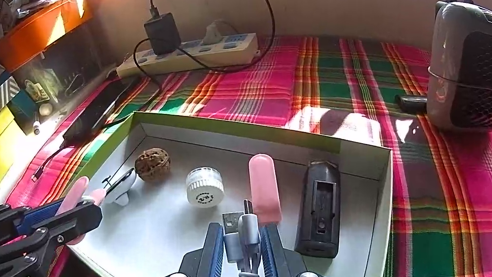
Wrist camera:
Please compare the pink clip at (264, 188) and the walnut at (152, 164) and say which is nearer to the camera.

the pink clip

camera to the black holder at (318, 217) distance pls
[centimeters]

14.3cm

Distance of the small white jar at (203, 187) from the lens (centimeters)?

17.0cm

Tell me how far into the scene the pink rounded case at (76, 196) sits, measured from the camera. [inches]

5.6in

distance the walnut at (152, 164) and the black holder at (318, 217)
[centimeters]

13.7cm

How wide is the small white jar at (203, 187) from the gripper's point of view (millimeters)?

26mm

